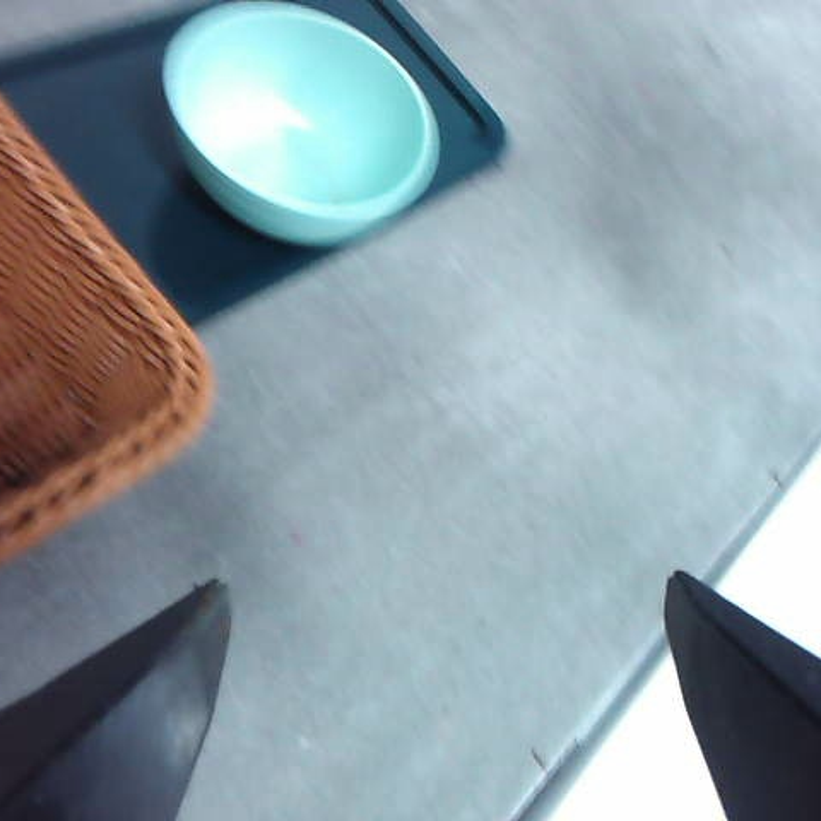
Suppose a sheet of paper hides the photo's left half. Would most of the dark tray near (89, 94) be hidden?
yes
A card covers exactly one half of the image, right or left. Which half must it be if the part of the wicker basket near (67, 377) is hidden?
left
